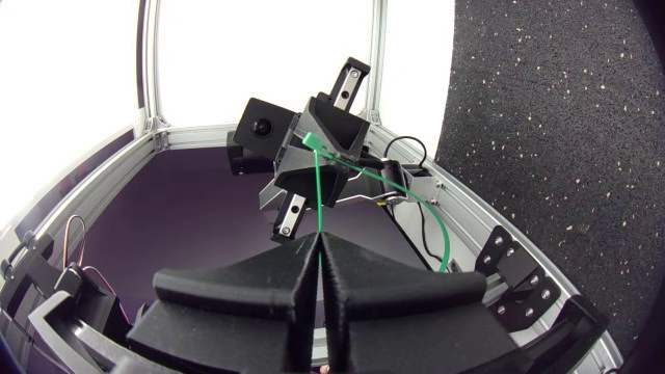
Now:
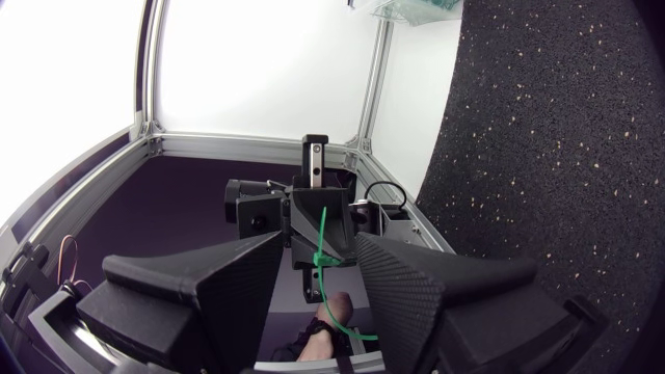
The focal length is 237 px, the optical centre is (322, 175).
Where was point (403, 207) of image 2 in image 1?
[423, 165]
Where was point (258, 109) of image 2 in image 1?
[263, 92]
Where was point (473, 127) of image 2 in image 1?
[481, 75]
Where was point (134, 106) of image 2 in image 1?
[136, 103]
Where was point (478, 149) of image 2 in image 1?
[490, 93]
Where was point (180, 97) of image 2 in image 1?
[182, 89]
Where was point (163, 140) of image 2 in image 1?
[169, 134]
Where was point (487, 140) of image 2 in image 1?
[498, 84]
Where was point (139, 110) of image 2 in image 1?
[142, 107]
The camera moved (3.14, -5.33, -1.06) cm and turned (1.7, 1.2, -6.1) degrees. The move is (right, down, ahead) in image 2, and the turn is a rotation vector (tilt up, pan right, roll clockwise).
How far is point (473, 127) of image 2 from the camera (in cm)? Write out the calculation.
Same point in image 1: (481, 75)
Lens distortion: too large to triangulate
Depth ≈ 33.3 cm
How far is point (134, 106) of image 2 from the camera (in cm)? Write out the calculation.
Same point in image 1: (136, 103)
Lens distortion: too large to triangulate
Depth ≈ 55.0 cm
